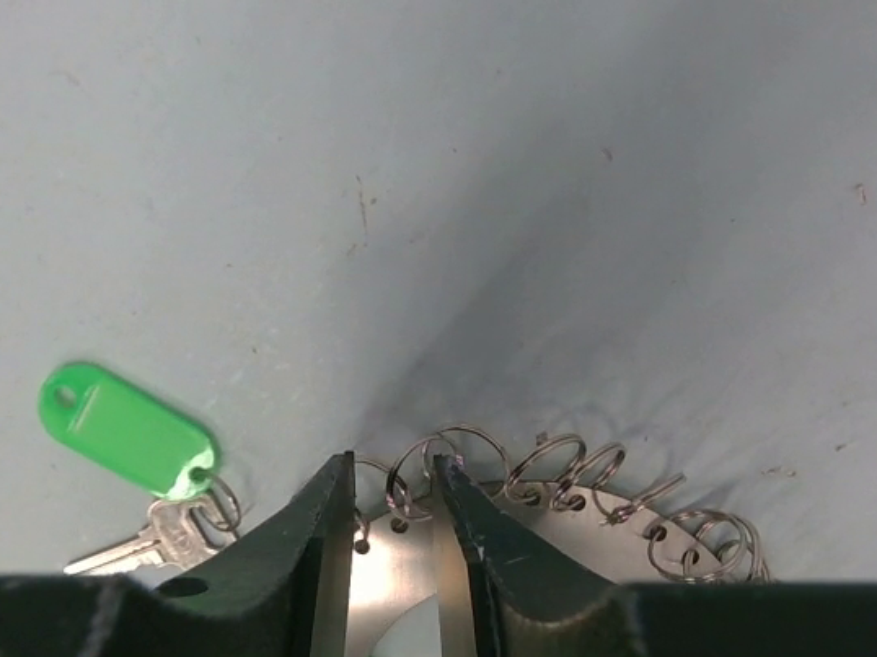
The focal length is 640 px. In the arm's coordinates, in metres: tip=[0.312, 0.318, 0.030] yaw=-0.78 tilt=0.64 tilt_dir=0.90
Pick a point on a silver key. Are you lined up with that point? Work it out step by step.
Silver key: at (170, 538)
Going straight down, the gripper lands at: (396, 449)
Gap right in the picture ~ -0.062 m
Gap up in the picture ~ -0.028 m
Picture right, in the arm's axes = (cos(yaw), sin(yaw)) = (cos(-0.78), sin(-0.78)) = (0.711, -0.703)
Picture up, in the arm's axes = (-sin(yaw), cos(yaw)) = (0.703, 0.711)
Move = gap right * picture right + gap up * picture up = -0.062 * (0.711, -0.703) + (-0.028) * (0.703, 0.711) = (-0.064, 0.024) m
New position = tip + move = (0.312, 0.318) + (-0.064, 0.024) = (0.248, 0.342) m
Distance to move = sqrt((-0.064)**2 + 0.024**2) = 0.068 m
Lined up (within 0.02 m)? 0.068 >= 0.02, so no
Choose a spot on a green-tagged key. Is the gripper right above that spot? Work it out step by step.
Green-tagged key: at (93, 411)
Going straight down, the gripper lands at: (396, 449)
Gap right in the picture ~ -0.077 m
Gap up in the picture ~ 0.010 m
Picture right, in the arm's axes = (cos(yaw), sin(yaw)) = (cos(-0.78), sin(-0.78)) = (0.711, -0.703)
Picture up, in the arm's axes = (-sin(yaw), cos(yaw)) = (0.703, 0.711)
Move = gap right * picture right + gap up * picture up = -0.077 * (0.711, -0.703) + 0.010 * (0.703, 0.711) = (-0.048, 0.061) m
New position = tip + move = (0.312, 0.318) + (-0.048, 0.061) = (0.264, 0.379) m
Distance to move = sqrt((-0.048)**2 + 0.061**2) = 0.078 m
Lined up (within 0.02 m)? 0.078 >= 0.02, so no
